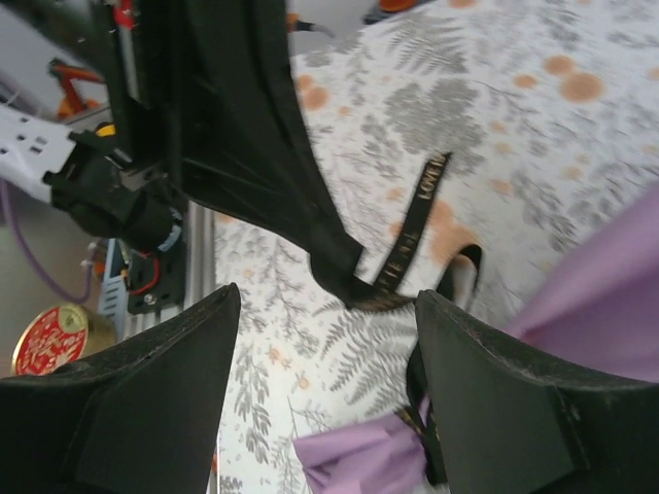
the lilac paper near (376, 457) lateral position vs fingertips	0.03 m right
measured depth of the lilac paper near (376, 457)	0.28 m
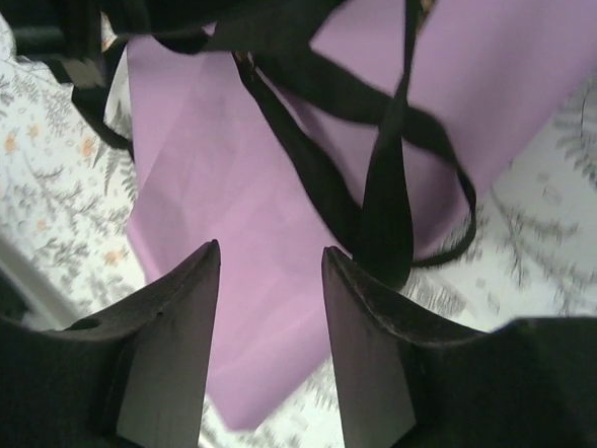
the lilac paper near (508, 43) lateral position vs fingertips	0.10 m right
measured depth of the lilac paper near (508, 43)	0.17 m
